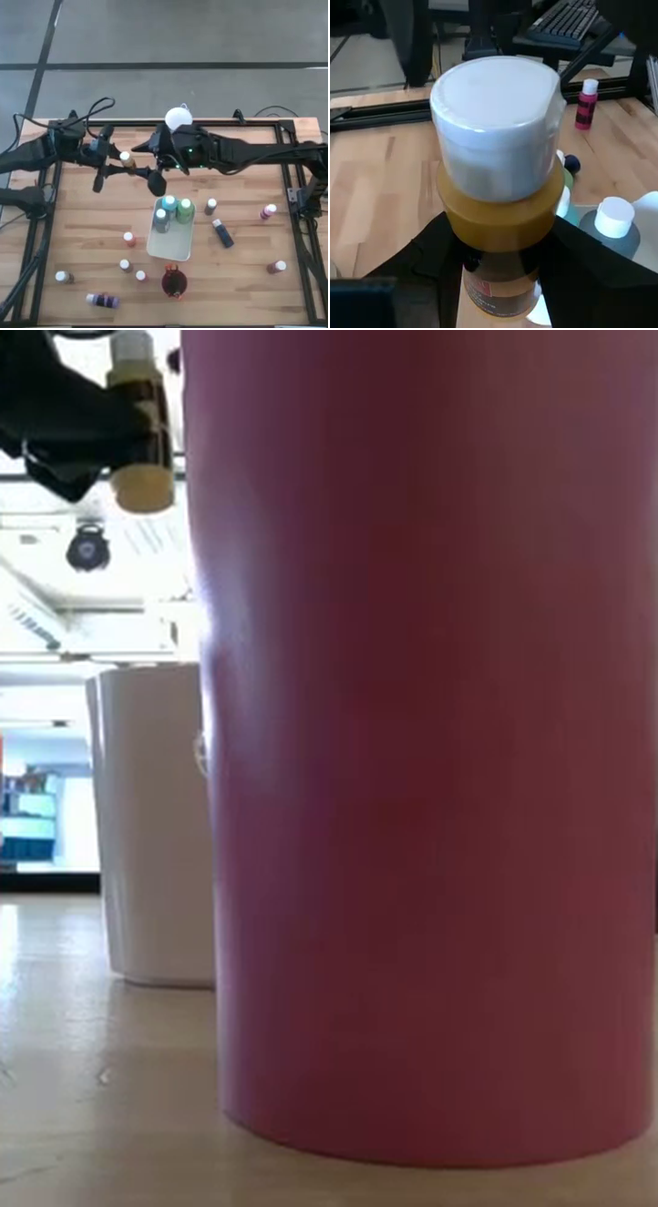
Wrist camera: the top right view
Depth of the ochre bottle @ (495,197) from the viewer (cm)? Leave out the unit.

6.2

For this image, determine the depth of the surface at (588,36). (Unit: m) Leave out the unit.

0.849

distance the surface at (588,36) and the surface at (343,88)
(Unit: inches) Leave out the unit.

100.3

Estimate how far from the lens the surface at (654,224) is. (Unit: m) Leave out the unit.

0.399

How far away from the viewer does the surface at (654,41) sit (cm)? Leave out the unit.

8.1

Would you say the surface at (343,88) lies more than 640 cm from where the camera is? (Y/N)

N

